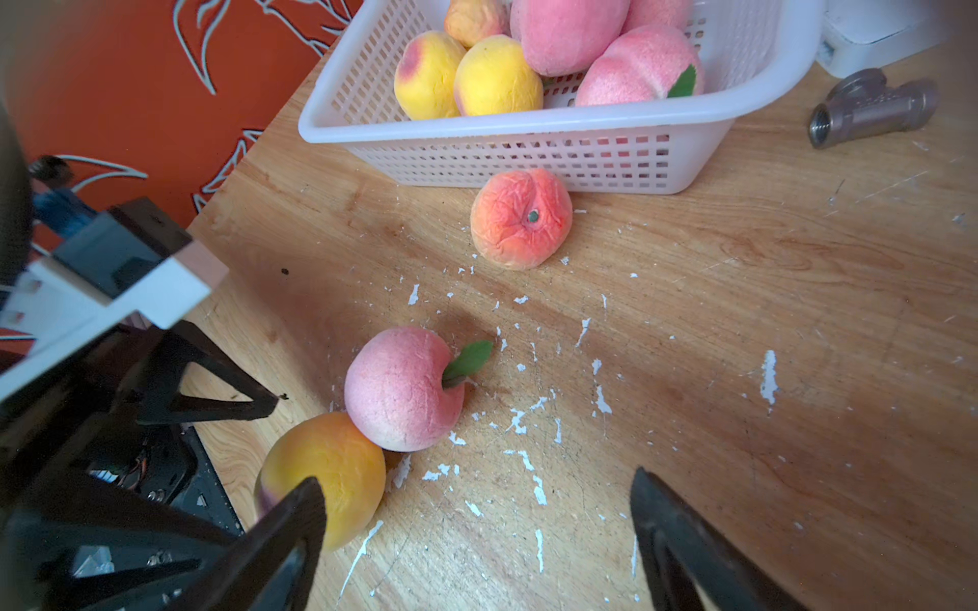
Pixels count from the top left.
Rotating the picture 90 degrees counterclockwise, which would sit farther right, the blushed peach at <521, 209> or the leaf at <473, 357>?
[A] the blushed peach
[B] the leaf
B
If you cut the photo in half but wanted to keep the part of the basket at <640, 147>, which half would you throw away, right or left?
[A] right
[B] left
B
